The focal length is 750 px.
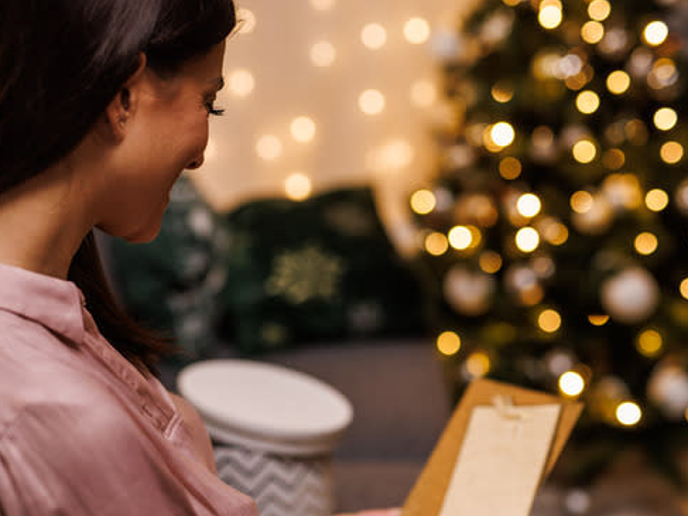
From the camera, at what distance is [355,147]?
252cm

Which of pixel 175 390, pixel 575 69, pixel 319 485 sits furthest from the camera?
pixel 575 69

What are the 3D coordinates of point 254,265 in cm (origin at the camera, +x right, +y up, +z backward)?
(-24, -2, -206)

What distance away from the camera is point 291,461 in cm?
101

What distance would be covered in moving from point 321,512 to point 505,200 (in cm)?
123

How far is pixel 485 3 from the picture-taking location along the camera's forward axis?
212cm

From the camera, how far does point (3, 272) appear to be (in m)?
0.54

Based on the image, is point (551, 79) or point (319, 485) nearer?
point (319, 485)

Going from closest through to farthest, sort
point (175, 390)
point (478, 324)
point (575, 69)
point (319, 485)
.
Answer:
point (319, 485) → point (175, 390) → point (575, 69) → point (478, 324)

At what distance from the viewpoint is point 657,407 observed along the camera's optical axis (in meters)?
1.89

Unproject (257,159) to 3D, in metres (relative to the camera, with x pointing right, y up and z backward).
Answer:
(-0.28, 0.32, -2.42)

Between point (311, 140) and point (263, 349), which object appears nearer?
point (263, 349)

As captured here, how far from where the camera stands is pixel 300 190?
8.22 ft

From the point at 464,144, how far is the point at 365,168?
40cm

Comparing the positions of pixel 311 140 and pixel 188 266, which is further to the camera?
pixel 311 140

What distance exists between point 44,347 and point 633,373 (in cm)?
178

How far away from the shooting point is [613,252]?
70.6 inches

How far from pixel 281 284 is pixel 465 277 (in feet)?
1.64

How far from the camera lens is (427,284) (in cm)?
218

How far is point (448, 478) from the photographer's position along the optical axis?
85cm

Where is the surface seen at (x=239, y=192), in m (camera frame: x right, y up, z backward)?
(-0.34, 0.21, -2.42)

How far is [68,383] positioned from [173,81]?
25 centimetres

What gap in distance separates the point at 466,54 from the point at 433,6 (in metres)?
0.37
